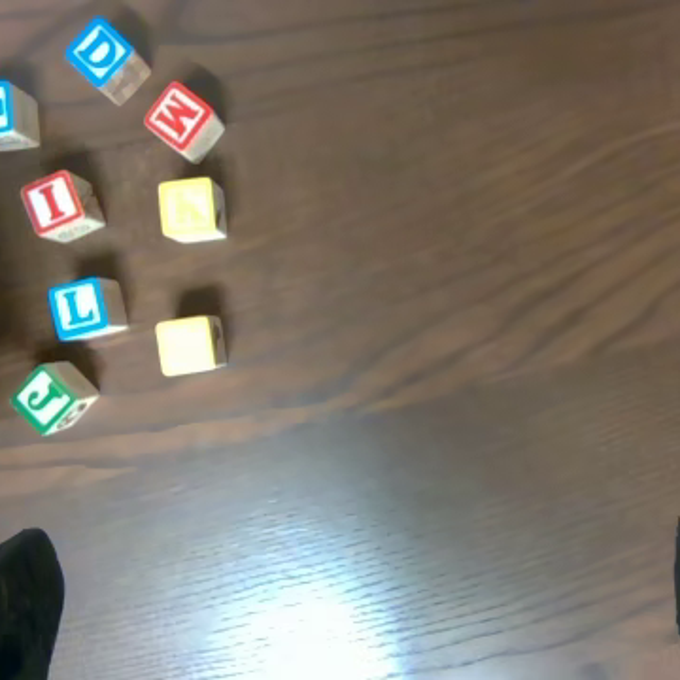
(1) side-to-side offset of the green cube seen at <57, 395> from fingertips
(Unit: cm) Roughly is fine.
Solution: Left: 17 centimeters.
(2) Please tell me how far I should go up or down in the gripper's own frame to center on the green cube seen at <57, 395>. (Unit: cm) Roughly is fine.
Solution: Down: 10 centimeters.
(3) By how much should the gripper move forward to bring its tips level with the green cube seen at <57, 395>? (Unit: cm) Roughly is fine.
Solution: 23 centimeters.
